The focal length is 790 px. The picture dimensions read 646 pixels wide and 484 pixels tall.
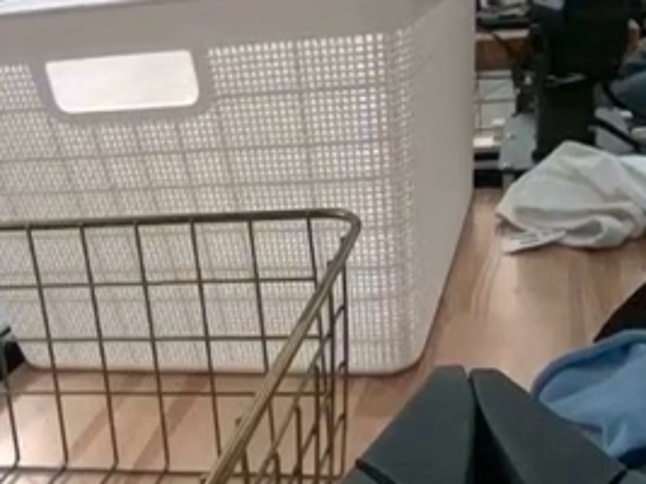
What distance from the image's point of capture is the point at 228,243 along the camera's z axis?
1.436 feet

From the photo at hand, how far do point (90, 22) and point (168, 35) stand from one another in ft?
0.144

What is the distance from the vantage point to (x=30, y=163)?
44.3cm

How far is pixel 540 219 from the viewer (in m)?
0.732

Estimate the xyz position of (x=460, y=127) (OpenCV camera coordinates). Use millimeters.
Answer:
(114, -93, 639)

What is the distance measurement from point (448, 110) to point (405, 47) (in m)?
0.185

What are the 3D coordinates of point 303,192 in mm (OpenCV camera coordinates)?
(-9, -25, 409)

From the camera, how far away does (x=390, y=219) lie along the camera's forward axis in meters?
0.412

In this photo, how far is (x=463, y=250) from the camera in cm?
69.7

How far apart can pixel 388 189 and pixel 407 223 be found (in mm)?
30

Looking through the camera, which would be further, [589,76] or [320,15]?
[589,76]

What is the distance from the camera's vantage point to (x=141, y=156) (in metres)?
0.423

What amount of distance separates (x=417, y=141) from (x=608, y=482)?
15.31 inches

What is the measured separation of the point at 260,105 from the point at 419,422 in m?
0.321

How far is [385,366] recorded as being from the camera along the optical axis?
0.488 metres

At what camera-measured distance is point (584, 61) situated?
70.3 cm

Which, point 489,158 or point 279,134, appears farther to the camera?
point 489,158

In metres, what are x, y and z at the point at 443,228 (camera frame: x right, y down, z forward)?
(0.090, -0.009, 0.573)

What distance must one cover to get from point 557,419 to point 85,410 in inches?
19.22

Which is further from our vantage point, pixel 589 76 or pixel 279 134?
pixel 589 76

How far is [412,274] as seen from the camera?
0.447 metres
